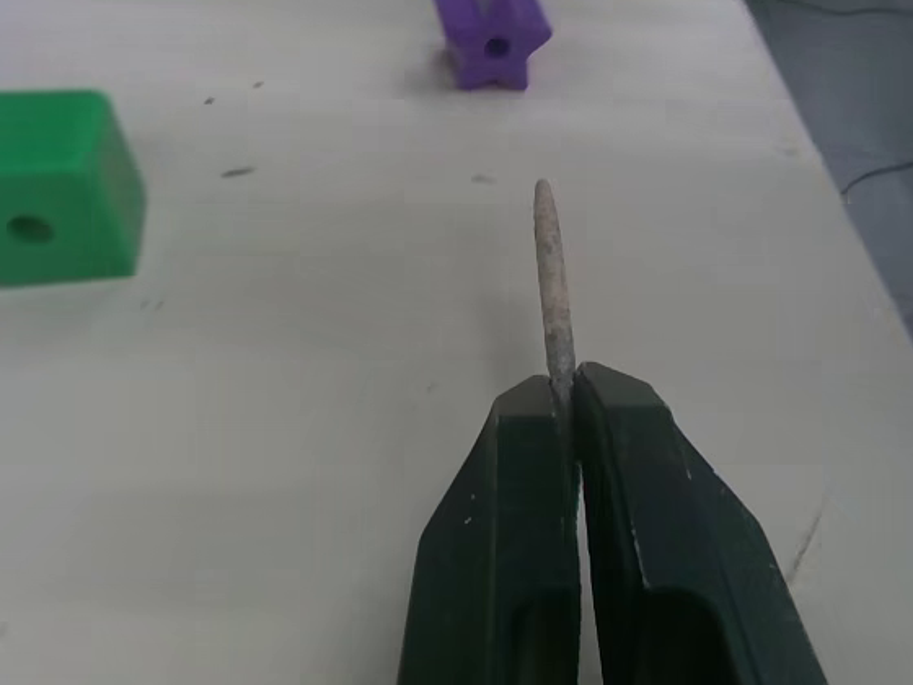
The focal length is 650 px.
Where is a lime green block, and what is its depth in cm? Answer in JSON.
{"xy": [64, 183], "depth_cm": 11.9}
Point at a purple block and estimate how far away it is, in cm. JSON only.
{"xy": [493, 17], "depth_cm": 18.3}
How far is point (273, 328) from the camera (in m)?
0.133
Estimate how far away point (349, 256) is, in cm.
14.8
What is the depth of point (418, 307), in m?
0.140
